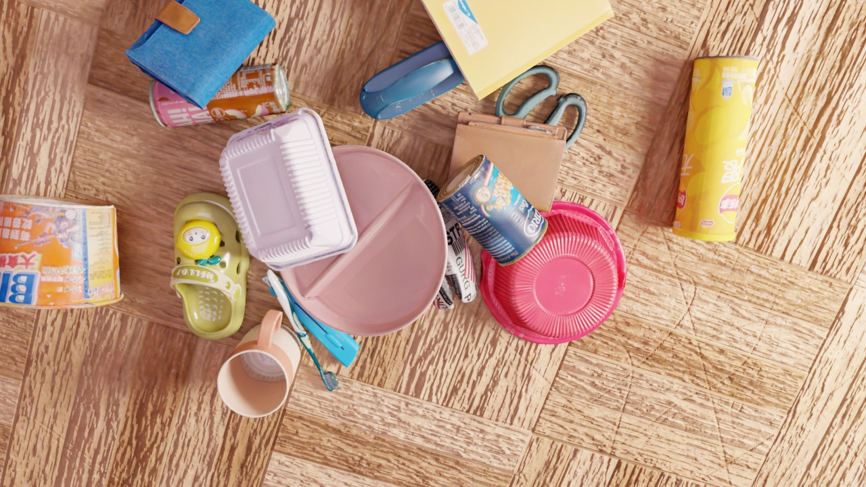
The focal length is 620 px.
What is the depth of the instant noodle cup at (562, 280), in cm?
77.6
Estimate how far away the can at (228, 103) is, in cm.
71.3
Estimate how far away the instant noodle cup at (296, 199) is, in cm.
71.2
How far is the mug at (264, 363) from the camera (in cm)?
76.1
